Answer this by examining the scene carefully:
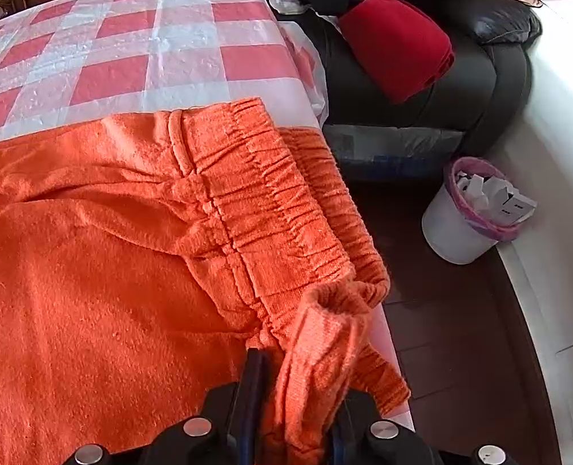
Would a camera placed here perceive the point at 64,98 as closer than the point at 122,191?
No

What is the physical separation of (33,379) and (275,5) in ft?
2.171

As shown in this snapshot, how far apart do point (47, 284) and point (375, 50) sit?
589 millimetres

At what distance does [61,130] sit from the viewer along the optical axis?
0.510ft

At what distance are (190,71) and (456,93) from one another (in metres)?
0.630

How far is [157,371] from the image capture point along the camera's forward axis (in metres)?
0.105

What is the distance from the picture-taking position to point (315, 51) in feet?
1.766

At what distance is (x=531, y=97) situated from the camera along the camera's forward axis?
0.713 metres

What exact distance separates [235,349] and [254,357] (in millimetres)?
18

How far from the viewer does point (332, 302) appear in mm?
91

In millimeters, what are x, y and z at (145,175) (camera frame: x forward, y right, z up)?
(144, -61, 26)

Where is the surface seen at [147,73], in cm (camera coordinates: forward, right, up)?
(22.4, -9.9, 11.8)

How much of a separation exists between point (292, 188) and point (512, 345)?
37.77 inches

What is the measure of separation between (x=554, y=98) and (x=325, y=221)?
0.888m

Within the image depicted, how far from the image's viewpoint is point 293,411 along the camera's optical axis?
0.077 metres

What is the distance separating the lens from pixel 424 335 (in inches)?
30.81

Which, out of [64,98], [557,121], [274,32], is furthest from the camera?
[557,121]

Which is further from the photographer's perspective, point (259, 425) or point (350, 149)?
point (350, 149)

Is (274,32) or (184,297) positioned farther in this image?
(274,32)

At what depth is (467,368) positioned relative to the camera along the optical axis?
29.54 inches

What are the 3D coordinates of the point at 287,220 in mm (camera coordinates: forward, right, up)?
(134, 1, 5)

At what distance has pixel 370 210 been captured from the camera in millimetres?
953

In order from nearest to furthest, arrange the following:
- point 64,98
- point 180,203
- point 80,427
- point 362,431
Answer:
1. point 362,431
2. point 80,427
3. point 180,203
4. point 64,98
